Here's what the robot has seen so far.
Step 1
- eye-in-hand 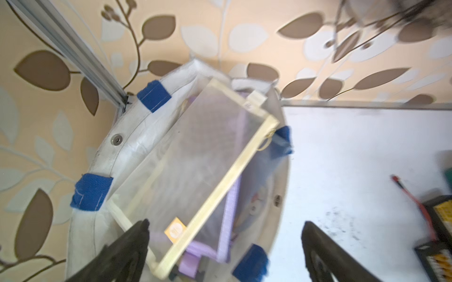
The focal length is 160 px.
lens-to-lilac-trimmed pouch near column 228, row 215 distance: 19.4 cm
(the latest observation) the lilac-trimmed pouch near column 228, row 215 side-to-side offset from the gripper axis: 0.4 cm to the right
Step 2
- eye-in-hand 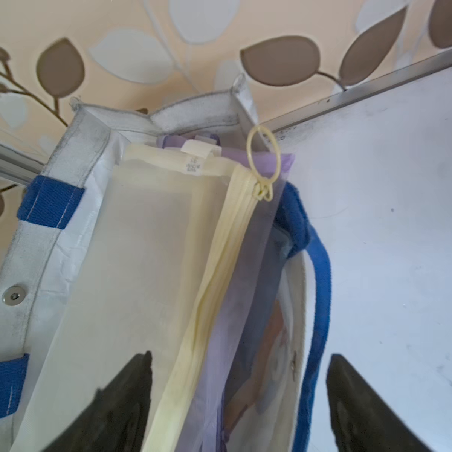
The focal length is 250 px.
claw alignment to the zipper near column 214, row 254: 1.4 cm to the left / 1.1 cm up
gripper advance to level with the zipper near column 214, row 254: 5.6 cm
